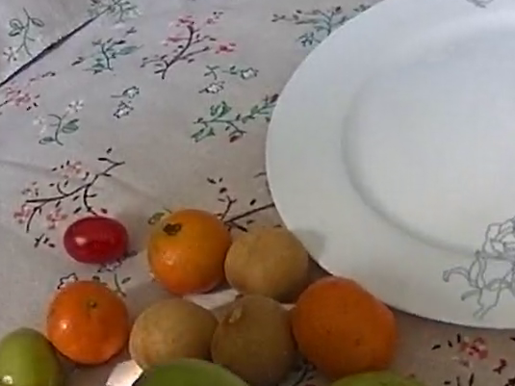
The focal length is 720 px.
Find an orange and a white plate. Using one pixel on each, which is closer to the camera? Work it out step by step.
Orange: pixel (342, 327), depth: about 21.1 cm
White plate: pixel (507, 148), depth: about 25.8 cm
Compare the depths: 21.1 < 25.8
Answer: orange
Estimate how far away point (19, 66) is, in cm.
43.3
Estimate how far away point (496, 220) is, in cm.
23.9
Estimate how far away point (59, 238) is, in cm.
31.6
